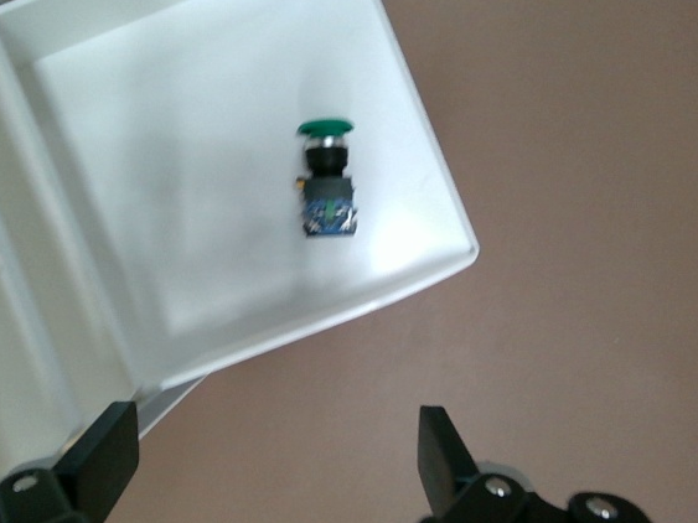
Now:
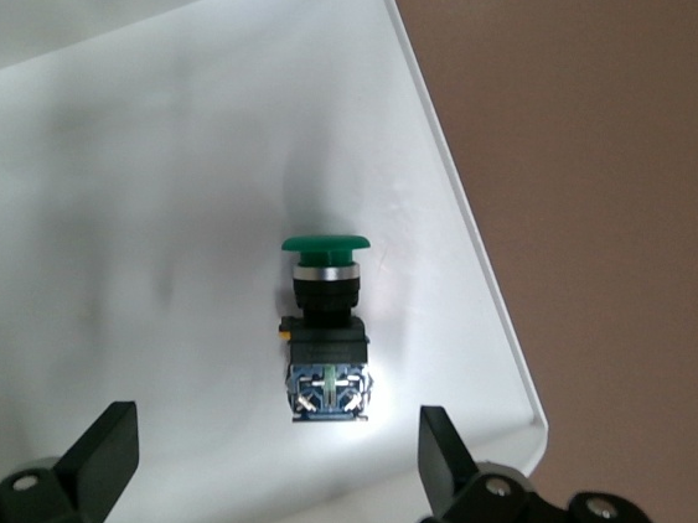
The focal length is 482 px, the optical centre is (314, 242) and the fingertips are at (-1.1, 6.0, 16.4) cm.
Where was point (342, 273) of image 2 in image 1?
[335, 143]
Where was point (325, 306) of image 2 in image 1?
[325, 163]
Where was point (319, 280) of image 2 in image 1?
[320, 147]
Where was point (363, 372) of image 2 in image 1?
[350, 204]
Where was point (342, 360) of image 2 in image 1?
[337, 196]
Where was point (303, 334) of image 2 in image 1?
[311, 182]
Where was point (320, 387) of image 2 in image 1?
[323, 215]
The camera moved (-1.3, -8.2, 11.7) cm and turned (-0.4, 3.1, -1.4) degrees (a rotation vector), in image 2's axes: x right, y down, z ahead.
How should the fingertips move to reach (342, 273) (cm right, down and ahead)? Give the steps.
In image 1: (335, 143)
Lens distortion: small
Corrected for the turn = (335, 143) rotated by (0.4, -3.1, 1.4) degrees = (311, 140)
Shift in y = 140 - 273 = -133 px
Pixels from centre = 140 - 242 = -102 px
Depth = (focal length * move down - pixels from centre * move ahead) / shift = (482 * (-8.2) - (-102) * 11.7) / (-133) = (-3952.4 - (-1193.4)) / (-133) = -2759 / (-133) = 20.7 cm
Right of the camera = (x - centre x) * depth / focal length = (342 - 314) * 20.7 / 482 = 1.2 cm
Down from the camera = (y - centre y) * depth / focal length = (273 - 242) * 20.7 / 482 = 1.3 cm
From the fingertips = (right, down, depth) - fingertips = (1.2, 1.3, 20.7) - (-1.1, 6.0, 16.4) = (2.3, -4.7, 4.3) cm
Between the fingers? no
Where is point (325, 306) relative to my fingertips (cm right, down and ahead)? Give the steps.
In image 1: (325, 163)
Lens distortion: small
Corrected for the turn = (325, 163) rotated by (0.4, -3.1, 1.4) degrees = (301, 160)
Shift in y = 160 - 306 = -146 px
Pixels from centre = 160 - 242 = -82 px
Depth = (focal length * move down - pixels from centre * move ahead) / shift = (482 * (-8.2) - (-82) * 11.7) / (-146) = (-3952.4 - (-959.4)) / (-146) = -2993 / (-146) = 20.5 cm
Right of the camera = (x - centre x) * depth / focal length = (325 - 314) * 20.5 / 482 = 0.5 cm
Down from the camera = (y - centre y) * depth / focal length = (306 - 242) * 20.5 / 482 = 2.7 cm
From the fingertips = (right, down, depth) - fingertips = (0.5, 2.7, 20.5) - (-1.1, 6.0, 16.4) = (1.6, -3.3, 4.1) cm
Between the fingers? no
